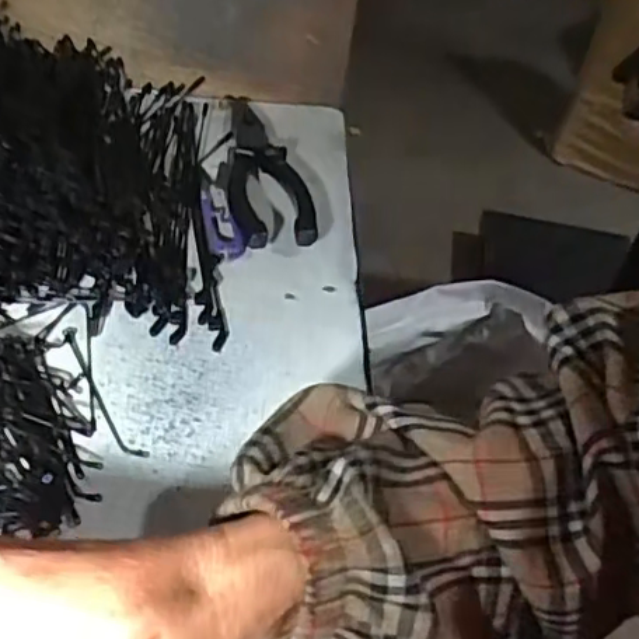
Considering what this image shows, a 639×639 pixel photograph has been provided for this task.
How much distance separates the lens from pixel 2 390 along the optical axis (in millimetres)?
343

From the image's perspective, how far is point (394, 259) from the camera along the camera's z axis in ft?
6.833

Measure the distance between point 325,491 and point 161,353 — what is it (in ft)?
0.536

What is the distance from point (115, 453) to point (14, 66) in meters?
0.282

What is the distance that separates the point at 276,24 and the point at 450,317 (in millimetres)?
395

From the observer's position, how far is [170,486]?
336 millimetres

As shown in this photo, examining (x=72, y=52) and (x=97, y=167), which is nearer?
(x=97, y=167)

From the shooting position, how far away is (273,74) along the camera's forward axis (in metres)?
0.583

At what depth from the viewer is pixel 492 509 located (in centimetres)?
27.2

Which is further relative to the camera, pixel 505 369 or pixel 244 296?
pixel 505 369

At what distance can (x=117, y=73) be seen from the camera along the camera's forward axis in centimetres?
57.5

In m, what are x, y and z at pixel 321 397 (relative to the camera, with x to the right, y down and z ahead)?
(0.000, 0.032, 0.325)

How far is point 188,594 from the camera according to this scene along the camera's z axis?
0.222 m

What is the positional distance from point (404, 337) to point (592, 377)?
51.6 centimetres

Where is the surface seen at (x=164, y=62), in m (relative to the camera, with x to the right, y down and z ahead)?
(-0.117, -0.193, 0.569)

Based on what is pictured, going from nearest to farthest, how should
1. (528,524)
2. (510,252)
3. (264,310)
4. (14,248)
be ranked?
(528,524)
(14,248)
(264,310)
(510,252)

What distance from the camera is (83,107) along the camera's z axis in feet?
1.652

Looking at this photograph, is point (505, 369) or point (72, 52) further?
point (505, 369)

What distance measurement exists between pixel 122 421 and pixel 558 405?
191mm

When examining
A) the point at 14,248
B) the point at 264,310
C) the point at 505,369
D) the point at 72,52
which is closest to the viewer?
the point at 14,248

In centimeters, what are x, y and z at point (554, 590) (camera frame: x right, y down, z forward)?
(7.9, 9.2, 27.6)

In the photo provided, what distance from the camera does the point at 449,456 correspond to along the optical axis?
0.909ft

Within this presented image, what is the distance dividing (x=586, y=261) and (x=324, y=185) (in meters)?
1.352
